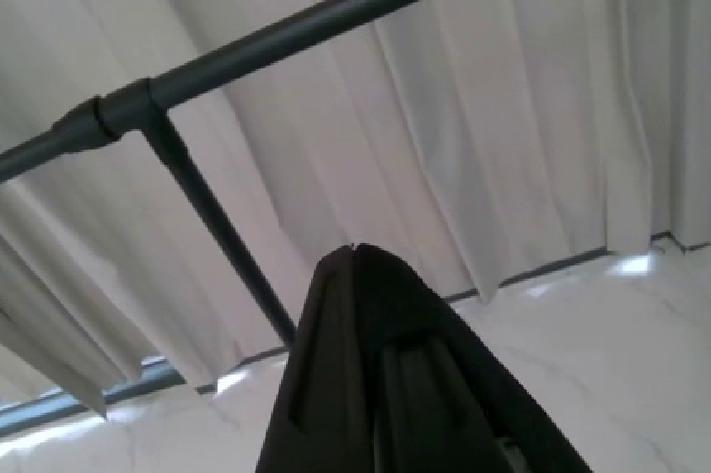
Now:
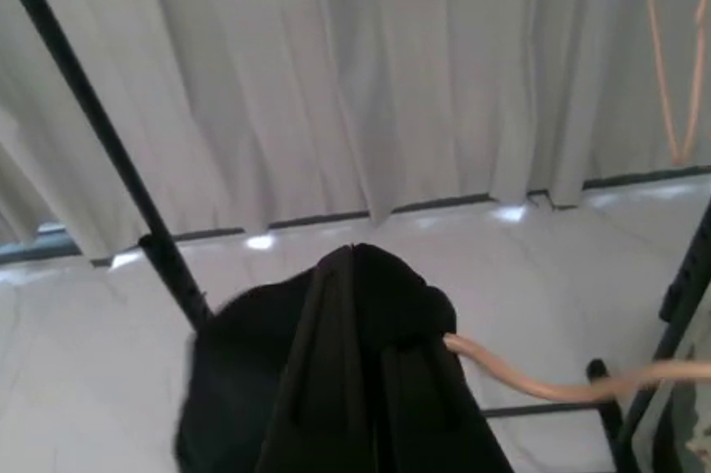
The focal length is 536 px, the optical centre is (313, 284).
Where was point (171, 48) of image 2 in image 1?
[254, 170]
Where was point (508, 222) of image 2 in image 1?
[634, 274]
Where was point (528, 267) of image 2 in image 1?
[675, 320]
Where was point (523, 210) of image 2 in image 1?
[648, 259]
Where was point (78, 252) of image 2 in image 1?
[182, 381]
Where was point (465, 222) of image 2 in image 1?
[585, 282]
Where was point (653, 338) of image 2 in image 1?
out of view
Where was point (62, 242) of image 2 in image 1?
[164, 373]
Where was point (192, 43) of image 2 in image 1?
[274, 161]
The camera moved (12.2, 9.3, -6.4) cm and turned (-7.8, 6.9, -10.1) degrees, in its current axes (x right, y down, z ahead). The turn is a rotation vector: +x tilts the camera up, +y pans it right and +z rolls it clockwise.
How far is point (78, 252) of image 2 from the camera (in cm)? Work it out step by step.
In image 1: (182, 381)
Lens distortion: small
With the camera's turn undone = (182, 381) rotated by (7.8, -6.9, 10.1) degrees = (104, 279)
Parallax in y = 279 - 252 = 27 px
Pixels from centre = 279 - 284 = -5 px
Depth = (focal length × move down - pixels from centre × move ahead) / parallax = (536 × 9.3 - (-5) × (-6.4)) / 27 = (4984.8 - 32) / 27 = 4952.8 / 27 = 183.4 cm
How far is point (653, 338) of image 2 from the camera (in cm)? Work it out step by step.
In image 1: out of view, so can't triangulate
Depth ≈ 127.0 cm
